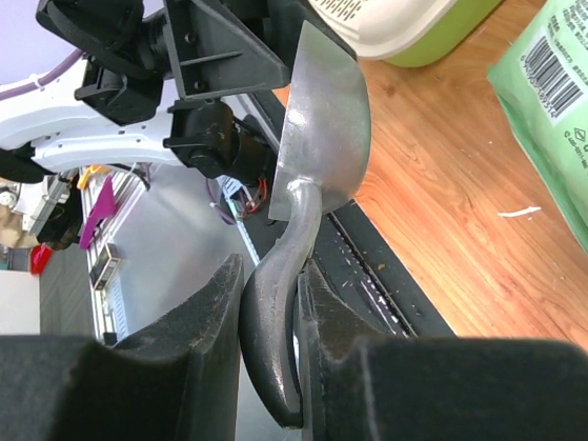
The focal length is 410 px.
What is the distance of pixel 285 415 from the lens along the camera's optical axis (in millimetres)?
101

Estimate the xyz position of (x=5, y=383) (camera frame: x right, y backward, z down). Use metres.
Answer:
(-0.022, -0.031, 0.012)

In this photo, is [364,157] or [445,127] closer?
[364,157]

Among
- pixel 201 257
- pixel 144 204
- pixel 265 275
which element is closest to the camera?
pixel 265 275

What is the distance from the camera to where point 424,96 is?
17.47 inches

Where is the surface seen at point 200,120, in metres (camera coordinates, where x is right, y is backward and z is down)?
(-0.114, -0.494, -0.121)

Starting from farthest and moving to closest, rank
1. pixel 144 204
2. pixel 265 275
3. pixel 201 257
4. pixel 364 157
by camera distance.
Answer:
pixel 144 204 → pixel 201 257 → pixel 364 157 → pixel 265 275

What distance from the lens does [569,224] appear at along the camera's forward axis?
0.30 m

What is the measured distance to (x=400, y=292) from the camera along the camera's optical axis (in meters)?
0.42

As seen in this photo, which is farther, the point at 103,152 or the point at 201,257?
the point at 201,257

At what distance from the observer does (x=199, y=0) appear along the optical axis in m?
0.24

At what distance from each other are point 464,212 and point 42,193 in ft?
4.24

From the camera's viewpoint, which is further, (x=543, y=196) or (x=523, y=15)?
(x=523, y=15)

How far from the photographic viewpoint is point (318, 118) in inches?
6.50

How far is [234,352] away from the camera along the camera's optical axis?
117 millimetres

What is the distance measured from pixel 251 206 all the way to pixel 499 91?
1.149ft

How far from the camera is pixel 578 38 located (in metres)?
0.27

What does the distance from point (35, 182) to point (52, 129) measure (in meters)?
0.13

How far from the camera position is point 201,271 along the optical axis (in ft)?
2.13

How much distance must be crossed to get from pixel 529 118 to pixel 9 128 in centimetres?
52.4

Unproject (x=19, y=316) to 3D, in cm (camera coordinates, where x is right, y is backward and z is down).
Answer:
(-258.3, -380.3, 90.0)

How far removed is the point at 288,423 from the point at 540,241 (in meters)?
0.31

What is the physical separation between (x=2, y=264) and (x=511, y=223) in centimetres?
498.3
